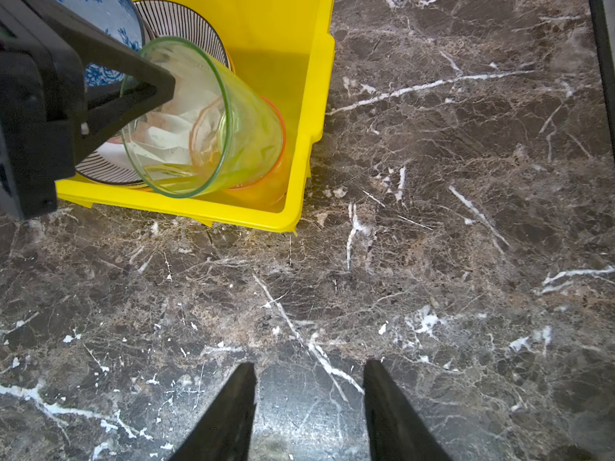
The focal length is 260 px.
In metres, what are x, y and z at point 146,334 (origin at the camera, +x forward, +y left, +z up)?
(0.290, 0.178, -0.108)

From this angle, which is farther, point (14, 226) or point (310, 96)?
point (14, 226)

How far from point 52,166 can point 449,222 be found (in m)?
0.32

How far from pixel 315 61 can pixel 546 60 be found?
30.1 cm

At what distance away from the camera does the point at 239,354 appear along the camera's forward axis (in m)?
0.28

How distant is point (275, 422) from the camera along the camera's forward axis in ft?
0.87

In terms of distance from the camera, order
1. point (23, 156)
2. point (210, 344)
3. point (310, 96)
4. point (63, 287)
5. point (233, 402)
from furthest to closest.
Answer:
point (63, 287) → point (210, 344) → point (310, 96) → point (23, 156) → point (233, 402)

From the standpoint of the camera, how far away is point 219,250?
30.0 cm

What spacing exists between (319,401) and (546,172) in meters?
0.34

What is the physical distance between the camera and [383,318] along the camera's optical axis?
274 millimetres

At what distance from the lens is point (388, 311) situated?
275 millimetres

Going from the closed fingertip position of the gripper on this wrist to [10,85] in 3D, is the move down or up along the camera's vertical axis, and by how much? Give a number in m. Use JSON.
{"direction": "up", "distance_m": 0.092}

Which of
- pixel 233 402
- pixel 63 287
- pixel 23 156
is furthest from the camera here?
pixel 63 287

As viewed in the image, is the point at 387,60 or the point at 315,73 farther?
the point at 387,60

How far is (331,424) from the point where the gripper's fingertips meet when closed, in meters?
0.21

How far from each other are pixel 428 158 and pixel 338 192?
0.11 m

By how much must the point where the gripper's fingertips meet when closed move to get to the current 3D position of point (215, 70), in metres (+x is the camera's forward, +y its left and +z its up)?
(0.055, 0.053, 0.136)

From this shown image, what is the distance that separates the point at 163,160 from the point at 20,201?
76 mm

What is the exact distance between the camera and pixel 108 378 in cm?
28.5

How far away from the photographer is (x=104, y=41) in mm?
123

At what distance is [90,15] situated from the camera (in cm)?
23.7

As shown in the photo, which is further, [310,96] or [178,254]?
[178,254]

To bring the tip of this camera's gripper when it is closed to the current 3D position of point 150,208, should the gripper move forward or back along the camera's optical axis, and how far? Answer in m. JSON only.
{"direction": "forward", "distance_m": 0.115}

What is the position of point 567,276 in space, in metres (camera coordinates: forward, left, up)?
(0.267, -0.270, -0.045)

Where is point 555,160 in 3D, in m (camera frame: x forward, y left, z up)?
(0.288, -0.279, 0.074)

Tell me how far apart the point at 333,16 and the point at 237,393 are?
412mm

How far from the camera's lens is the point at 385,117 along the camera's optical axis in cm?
31.2
